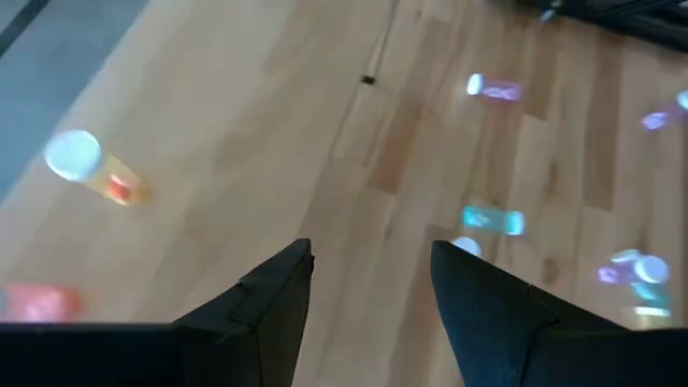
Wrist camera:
* **the pink bottle at pixel (505, 90) distance to camera (cm):** 47.1
* **wrist image vertical delta from the tool axis to the white cap at pixel (72, 149) (cm):** 1.5 up
* **the white cap at pixel (72, 149) lateral offset from jaws (cm):** 15.8 left
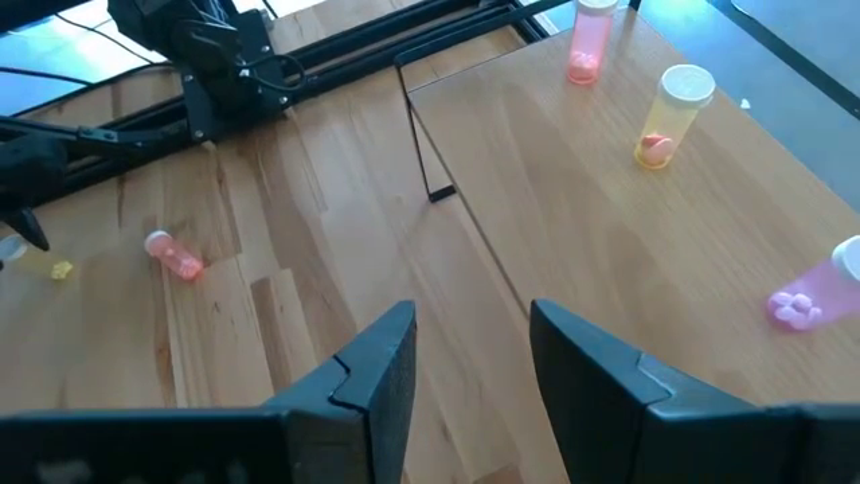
* **the pink bottle at pixel (593, 26) distance to camera (cm):** 28.2
* **wrist image vertical delta from the tool axis to the pink bottle at pixel (593, 26) (cm):** 8.9 up
* **the pink bottle at pixel (593, 26) lateral offset from jaws (cm):** 8.9 right
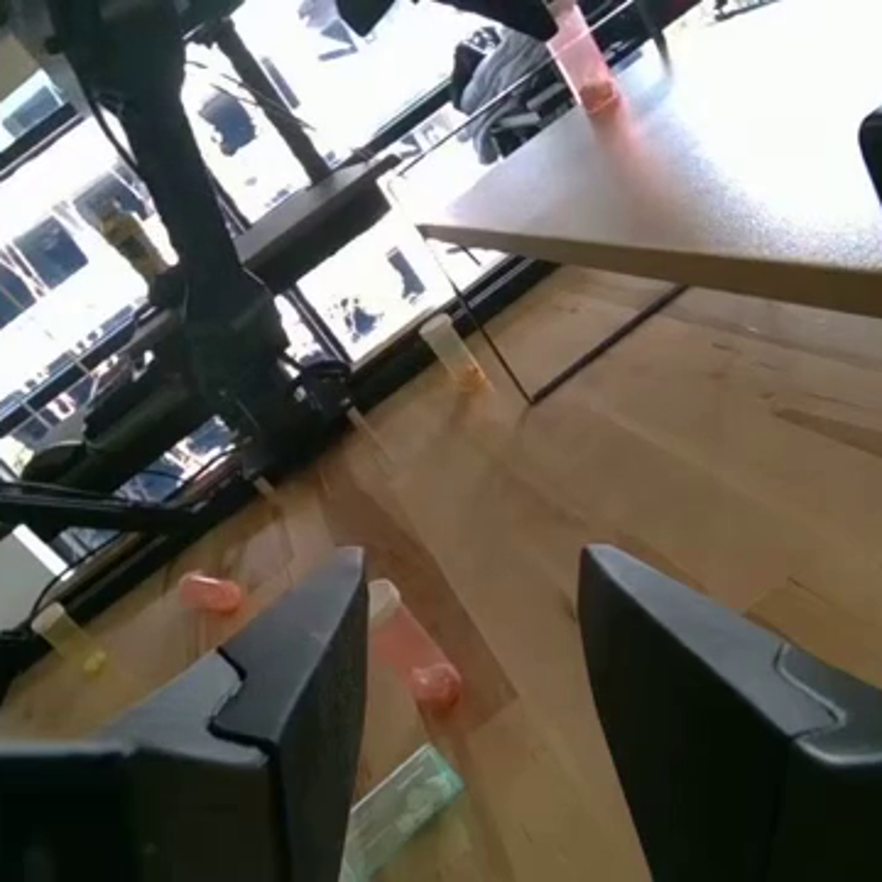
* **the pink bottle at pixel (407, 650) distance to camera (cm):** 40.8
* **wrist image vertical delta from the tool axis to the pink bottle at pixel (407, 650) (cm):** 18.6 down
* **the pink bottle at pixel (407, 650) lateral offset from jaws (cm):** 1.3 left
